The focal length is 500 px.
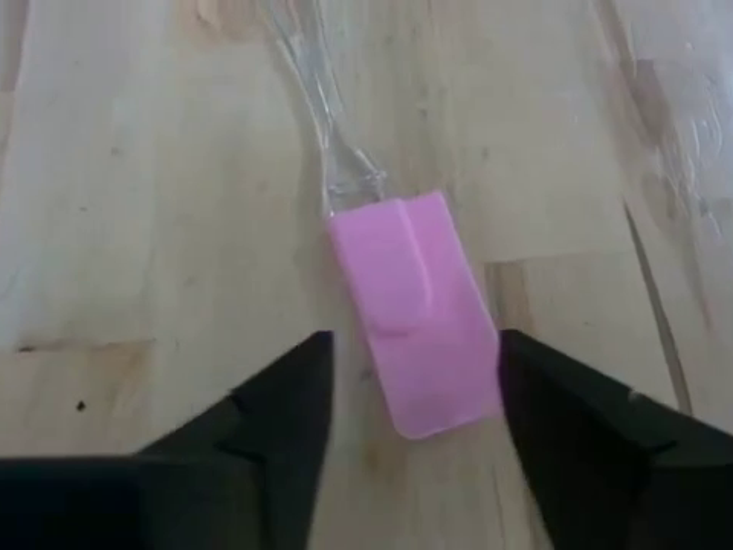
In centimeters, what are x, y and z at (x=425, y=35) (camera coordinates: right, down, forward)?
(1.9, -7.7, 15.9)

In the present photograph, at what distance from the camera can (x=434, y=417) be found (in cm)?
12.1

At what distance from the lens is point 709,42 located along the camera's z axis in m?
0.160

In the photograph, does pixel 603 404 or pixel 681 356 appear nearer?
pixel 603 404

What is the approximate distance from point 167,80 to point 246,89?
2.5 centimetres

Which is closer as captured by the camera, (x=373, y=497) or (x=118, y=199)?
(x=373, y=497)

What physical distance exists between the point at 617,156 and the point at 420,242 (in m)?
0.068

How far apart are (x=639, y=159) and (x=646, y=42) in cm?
4.6

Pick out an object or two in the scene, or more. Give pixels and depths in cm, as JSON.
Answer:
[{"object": "pink spatula", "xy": [413, 312], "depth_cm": 12.8}]

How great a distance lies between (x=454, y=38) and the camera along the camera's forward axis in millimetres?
159

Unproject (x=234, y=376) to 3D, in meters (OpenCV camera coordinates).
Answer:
(-0.033, 0.025, 0.126)

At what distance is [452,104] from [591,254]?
6.1 cm

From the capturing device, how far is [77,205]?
140mm

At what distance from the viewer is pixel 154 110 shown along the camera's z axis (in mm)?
150

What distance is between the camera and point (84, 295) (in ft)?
0.432

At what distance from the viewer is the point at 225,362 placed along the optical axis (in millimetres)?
127

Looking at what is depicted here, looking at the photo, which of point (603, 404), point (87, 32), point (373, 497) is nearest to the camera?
point (603, 404)

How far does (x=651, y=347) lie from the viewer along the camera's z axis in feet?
0.422
